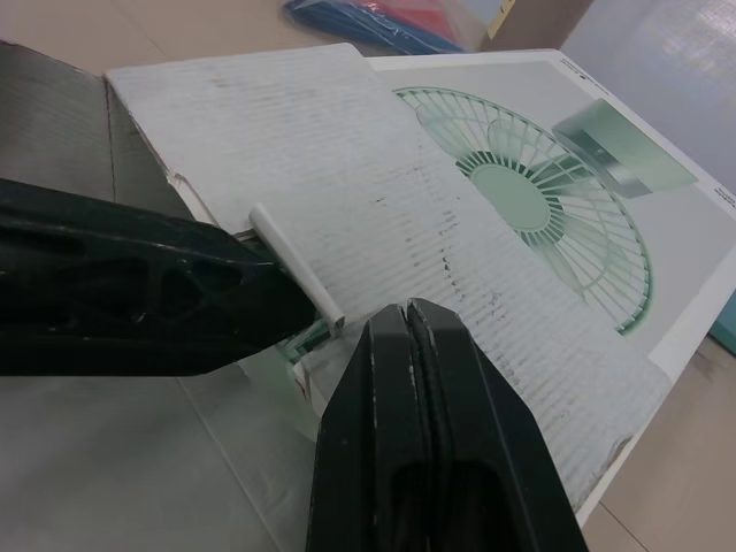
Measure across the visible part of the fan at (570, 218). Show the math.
Real size ≈ 9.8 cm
Opposite edges: (457, 92), (647, 304)
Size in the image = √((647 - 457)² + (304 - 92)²) = 285 px
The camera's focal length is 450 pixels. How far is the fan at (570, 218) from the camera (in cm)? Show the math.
Depth = focal length · real size / size in the image = 450 · 9.8 / 285 = 15.5 cm
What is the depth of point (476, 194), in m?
0.134
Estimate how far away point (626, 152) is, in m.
0.188
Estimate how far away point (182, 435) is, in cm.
14.0
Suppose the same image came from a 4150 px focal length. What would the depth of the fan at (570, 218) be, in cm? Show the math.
Depth = focal length · real size / size in the image = 4150 · 9.8 / 285 = 142.7 cm
